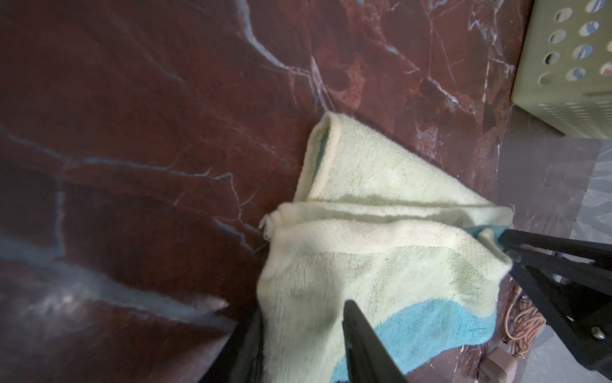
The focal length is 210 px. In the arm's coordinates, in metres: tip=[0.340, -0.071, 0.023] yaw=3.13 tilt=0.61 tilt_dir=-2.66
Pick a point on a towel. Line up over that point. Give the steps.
Towel: pixel (383, 234)
Spot straight below the gripper: (302, 315)
Gap right in the image ≈ 0.044 m
Gap up in the image ≈ 0.028 m
Image right, in the arm's axes = (cos(yaw), sin(yaw)) = (cos(3.13), sin(3.13)) = (-1.000, 0.012)
Image up, in the arm's axes = (-sin(yaw), cos(yaw)) = (-0.012, -1.000)
Move = gap right × image right + gap up × image up = 0.044 × (-1.000, 0.012) + 0.028 × (-0.012, -1.000) = (-0.044, -0.027) m
Target = tip + move = (0.340, -0.071) + (-0.044, -0.027) = (0.296, -0.098) m
Distance to move = √((-0.044)² + (-0.027)²) = 0.052 m
Lined up already (within 0.02 m)? 0.052 ≥ 0.02, so no
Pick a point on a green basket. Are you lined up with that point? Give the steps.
Green basket: pixel (553, 67)
Spot straight below the gripper: (302, 315)
Gap right in the image ≈ 0.227 m
Gap up in the image ≈ 0.127 m
Image right, in the arm's axes = (cos(yaw), sin(yaw)) = (cos(3.13), sin(3.13)) = (-1.000, 0.012)
Image up, in the arm's axes = (-sin(yaw), cos(yaw)) = (-0.012, -1.000)
Move = gap right × image right + gap up × image up = 0.227 × (-1.000, 0.012) + 0.127 × (-0.012, -1.000) = (-0.229, -0.124) m
Target = tip + move = (0.340, -0.071) + (-0.229, -0.124) = (0.111, -0.195) m
Distance to move = √((-0.229)² + (-0.124)²) = 0.260 m
Lined up (within 0.02 m)? 0.260 ≥ 0.02, so no
